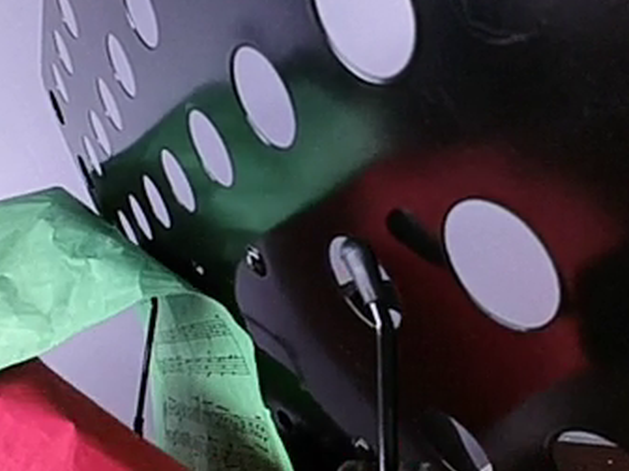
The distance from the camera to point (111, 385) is 74 centimetres.
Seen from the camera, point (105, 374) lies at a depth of 73 centimetres.
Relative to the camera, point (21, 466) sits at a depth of 20 centimetres.
